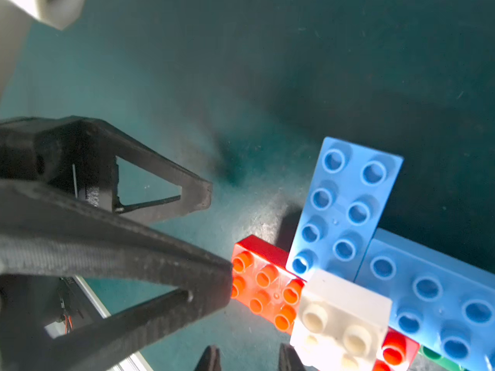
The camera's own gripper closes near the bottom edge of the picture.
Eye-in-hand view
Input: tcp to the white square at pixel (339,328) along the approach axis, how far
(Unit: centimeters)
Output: 0.7
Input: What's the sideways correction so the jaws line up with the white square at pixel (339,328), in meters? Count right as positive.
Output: 0.037
